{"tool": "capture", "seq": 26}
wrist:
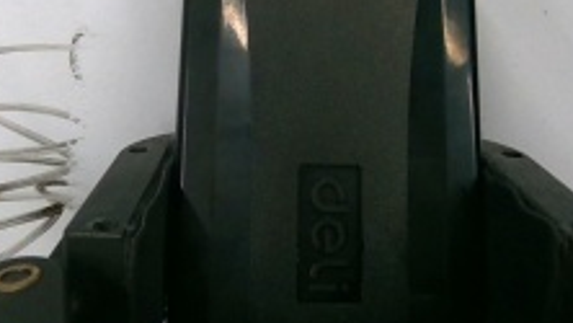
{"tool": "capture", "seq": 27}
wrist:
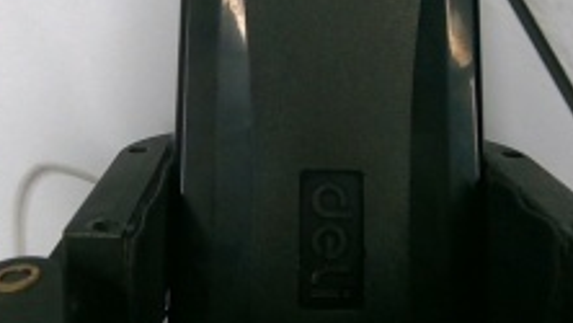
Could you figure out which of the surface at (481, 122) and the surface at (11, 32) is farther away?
surface at (11, 32)
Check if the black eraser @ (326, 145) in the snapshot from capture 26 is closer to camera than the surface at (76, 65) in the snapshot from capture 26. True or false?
True.
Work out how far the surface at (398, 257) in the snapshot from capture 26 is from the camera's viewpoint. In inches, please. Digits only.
3.0
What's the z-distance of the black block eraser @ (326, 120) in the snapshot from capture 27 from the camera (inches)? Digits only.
3.1
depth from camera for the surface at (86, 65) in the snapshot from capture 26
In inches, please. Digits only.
4.5
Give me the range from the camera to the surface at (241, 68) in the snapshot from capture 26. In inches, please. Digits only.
3.1
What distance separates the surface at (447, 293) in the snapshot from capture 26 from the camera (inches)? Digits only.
3.0
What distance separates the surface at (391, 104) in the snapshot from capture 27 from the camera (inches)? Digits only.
3.1
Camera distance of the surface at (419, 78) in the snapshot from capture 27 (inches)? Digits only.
3.1
